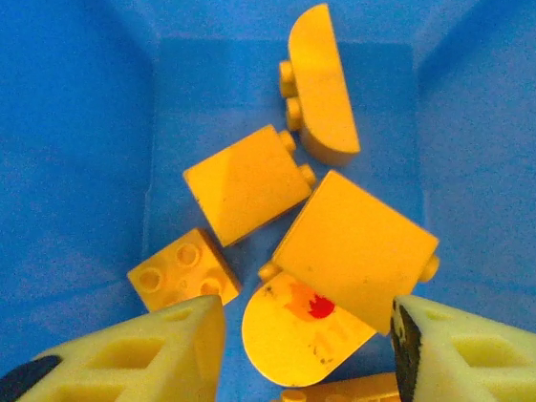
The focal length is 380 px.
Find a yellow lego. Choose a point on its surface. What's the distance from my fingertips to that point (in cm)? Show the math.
Where the fingertips would meet: at (307, 315), depth ≈ 9.3 cm
Yellow lego: at (249, 182), depth ≈ 14.1 cm
Forward = object depth - fingertip depth = 14.1 - 9.3 = 4.8 cm
Right of the fingertips ≈ -2.1 cm
Down from the fingertips ≈ -3.2 cm
Straight-line distance = sqrt(forward^2 + right^2 + down^2) = sqrt(4.8^2 + (-2.1)^2 + (-3.2)^2) = 6.1 cm
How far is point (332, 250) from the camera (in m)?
0.113
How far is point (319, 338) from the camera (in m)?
0.132
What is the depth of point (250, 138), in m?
0.144
